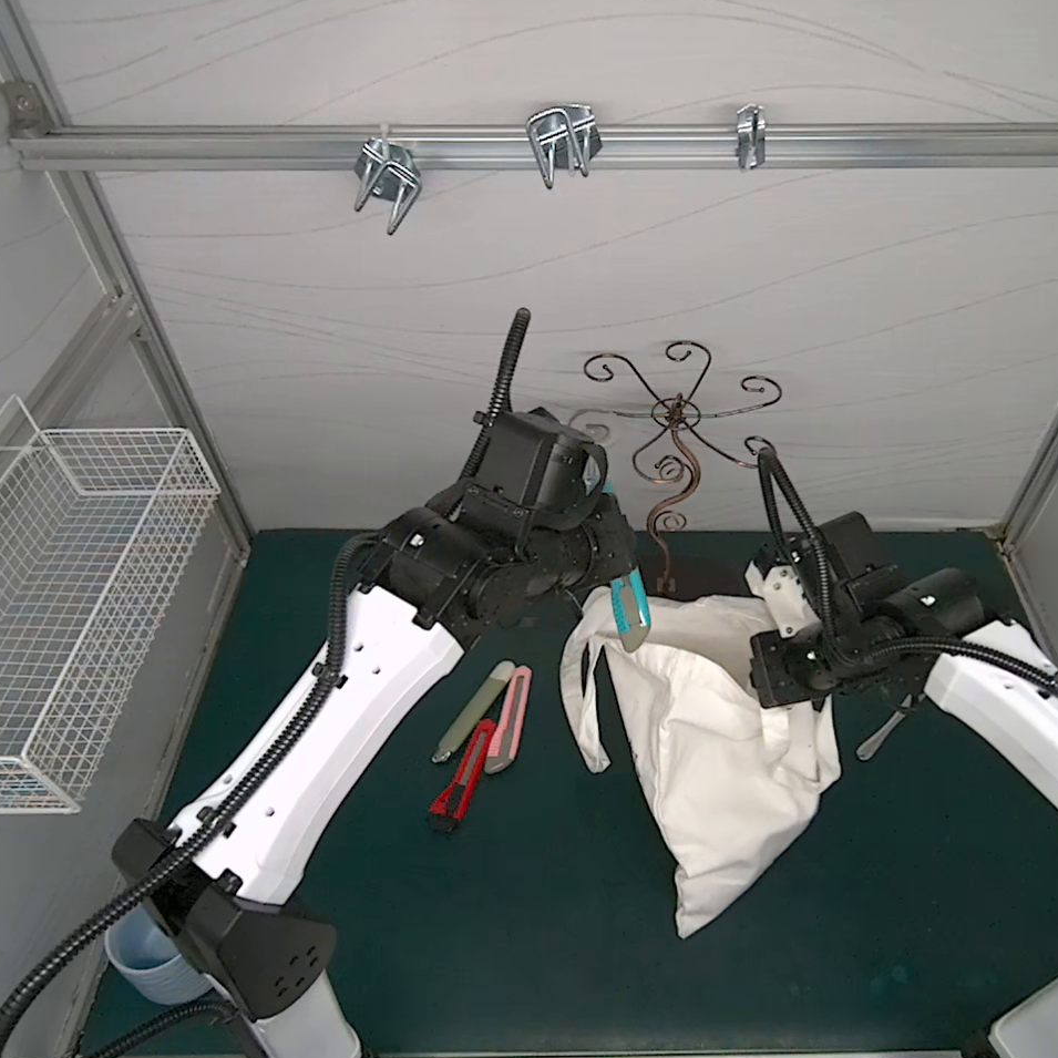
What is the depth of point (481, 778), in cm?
98.0
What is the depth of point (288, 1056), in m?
0.568
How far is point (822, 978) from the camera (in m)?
0.831
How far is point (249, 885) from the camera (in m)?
0.421
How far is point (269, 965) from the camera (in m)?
0.440
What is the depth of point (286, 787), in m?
0.440
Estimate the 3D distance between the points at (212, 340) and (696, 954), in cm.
92.4
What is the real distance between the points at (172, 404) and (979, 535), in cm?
118.0
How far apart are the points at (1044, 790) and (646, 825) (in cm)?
39.1
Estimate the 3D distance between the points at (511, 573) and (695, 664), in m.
0.313
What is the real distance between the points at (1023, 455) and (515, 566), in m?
0.958
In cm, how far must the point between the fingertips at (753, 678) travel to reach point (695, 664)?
8.9
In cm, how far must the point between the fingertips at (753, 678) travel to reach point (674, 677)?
10.2
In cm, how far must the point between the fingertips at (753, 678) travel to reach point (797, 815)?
15.4
